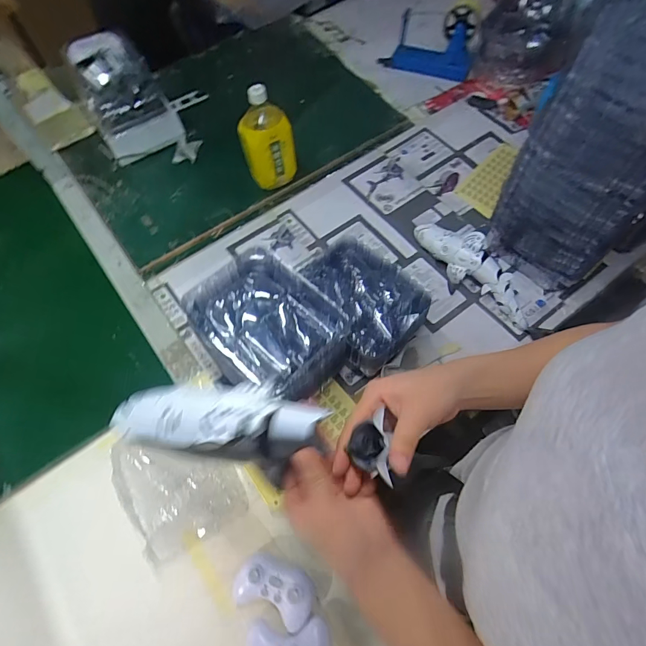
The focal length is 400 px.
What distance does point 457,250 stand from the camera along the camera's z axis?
75.5 centimetres

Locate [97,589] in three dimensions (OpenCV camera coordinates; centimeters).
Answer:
(-33.4, 39.6, 55.8)

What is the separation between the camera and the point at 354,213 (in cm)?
88.4

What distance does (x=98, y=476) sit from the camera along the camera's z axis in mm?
623

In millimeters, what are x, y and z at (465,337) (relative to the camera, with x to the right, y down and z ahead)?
(264, 29, 731)

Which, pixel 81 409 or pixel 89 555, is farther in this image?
pixel 81 409

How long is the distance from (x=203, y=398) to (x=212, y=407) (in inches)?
0.69

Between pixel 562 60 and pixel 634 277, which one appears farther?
pixel 562 60

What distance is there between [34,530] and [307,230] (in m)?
0.720

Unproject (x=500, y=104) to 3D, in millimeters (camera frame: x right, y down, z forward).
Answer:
(429, -522, 997)

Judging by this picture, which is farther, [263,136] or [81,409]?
[263,136]

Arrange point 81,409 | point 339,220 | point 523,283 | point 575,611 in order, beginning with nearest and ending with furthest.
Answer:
point 575,611, point 81,409, point 523,283, point 339,220

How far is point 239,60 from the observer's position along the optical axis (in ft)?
3.687

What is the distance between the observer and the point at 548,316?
74.7 cm

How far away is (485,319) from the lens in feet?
2.439

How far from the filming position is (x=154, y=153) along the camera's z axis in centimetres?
96.2

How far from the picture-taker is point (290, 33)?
118.8 cm

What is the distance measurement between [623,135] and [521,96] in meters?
0.572

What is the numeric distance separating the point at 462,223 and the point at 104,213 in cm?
78.5

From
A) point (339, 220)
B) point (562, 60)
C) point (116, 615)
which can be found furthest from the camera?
point (562, 60)

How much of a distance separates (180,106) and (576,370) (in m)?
1.114

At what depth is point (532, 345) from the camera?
1.357 ft

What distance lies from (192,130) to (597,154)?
855mm
